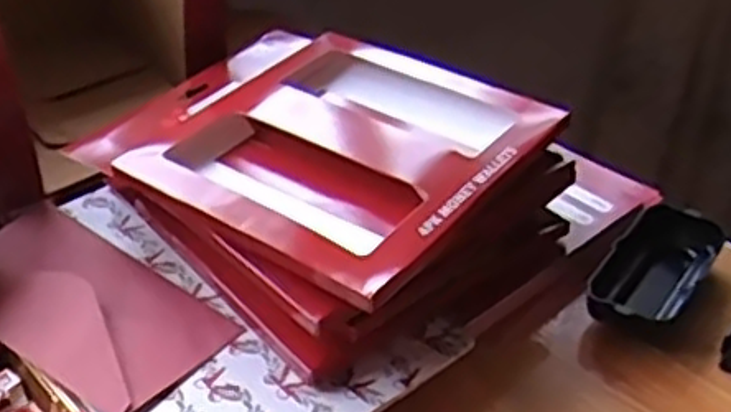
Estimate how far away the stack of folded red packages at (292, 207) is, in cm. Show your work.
Endpoints: (237, 315), (557, 106)
True size ~ 23.6 cm
Size in pixels = sqrt((557 - 237)**2 + (315 - 106)**2) = 382 px
Focal length ~ 940 px
Distance from the camera = focal length * true size / size in pixels = 940 * 23.6 / 382 = 58.1 cm
